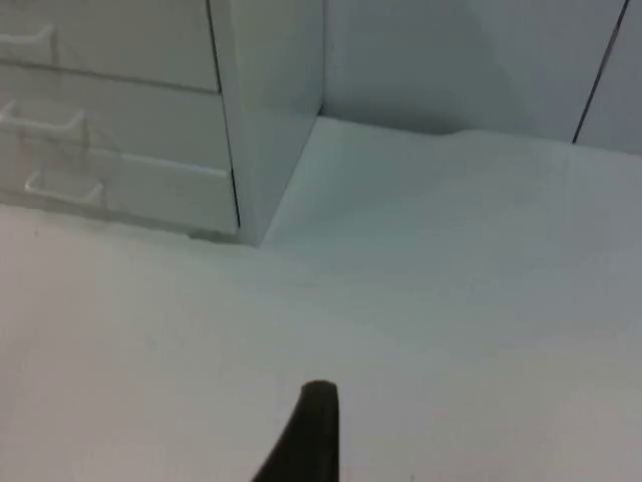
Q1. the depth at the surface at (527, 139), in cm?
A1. Roughly 71.5 centimetres.

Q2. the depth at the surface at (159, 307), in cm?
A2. Roughly 53.3 centimetres.

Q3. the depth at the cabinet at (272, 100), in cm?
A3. Roughly 53.3 centimetres.

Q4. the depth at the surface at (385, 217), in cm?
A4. Roughly 62.1 centimetres.

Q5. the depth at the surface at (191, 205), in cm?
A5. Roughly 55.2 centimetres.

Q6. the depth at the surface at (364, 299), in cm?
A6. Roughly 54.3 centimetres.

